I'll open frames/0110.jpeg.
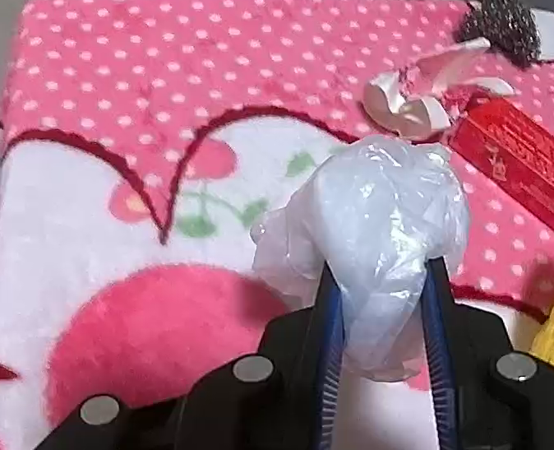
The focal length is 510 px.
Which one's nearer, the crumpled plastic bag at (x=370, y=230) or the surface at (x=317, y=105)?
crumpled plastic bag at (x=370, y=230)
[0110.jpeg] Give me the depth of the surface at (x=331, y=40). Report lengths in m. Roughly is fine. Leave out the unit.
0.33
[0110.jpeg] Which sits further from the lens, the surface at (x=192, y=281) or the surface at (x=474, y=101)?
surface at (x=474, y=101)
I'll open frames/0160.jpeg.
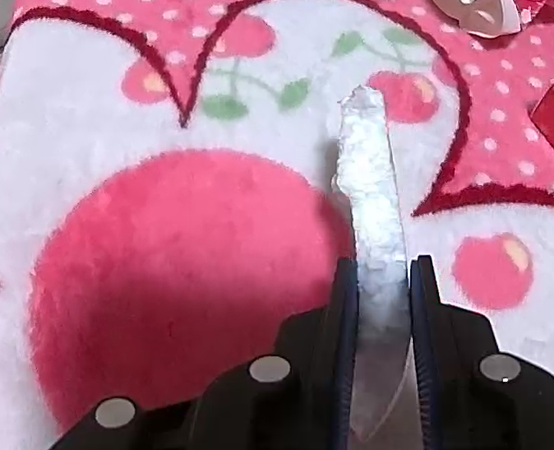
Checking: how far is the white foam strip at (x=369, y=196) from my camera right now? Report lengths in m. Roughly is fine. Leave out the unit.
0.13
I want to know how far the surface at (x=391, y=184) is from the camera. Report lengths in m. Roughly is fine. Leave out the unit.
0.13
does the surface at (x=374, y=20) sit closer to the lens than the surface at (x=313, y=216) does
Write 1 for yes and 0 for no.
0
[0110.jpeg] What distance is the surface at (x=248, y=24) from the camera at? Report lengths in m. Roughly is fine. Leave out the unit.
0.32
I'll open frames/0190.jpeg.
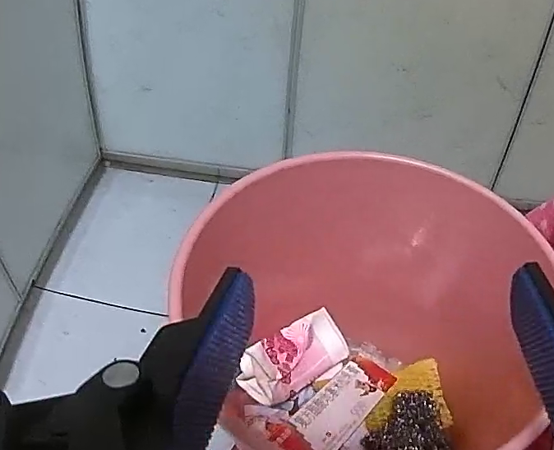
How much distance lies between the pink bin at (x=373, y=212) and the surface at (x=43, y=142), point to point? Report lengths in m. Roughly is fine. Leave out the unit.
0.61
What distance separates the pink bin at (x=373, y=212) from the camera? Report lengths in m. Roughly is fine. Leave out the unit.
0.36
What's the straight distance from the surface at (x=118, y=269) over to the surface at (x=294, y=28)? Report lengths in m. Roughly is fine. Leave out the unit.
0.50
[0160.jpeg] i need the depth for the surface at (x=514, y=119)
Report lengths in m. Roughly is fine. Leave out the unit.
0.20
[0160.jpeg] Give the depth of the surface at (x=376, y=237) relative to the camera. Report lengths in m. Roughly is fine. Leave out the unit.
0.13
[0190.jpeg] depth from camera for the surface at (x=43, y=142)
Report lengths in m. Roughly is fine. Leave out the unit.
0.75
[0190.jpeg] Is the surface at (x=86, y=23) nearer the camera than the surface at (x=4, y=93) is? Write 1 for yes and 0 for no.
0
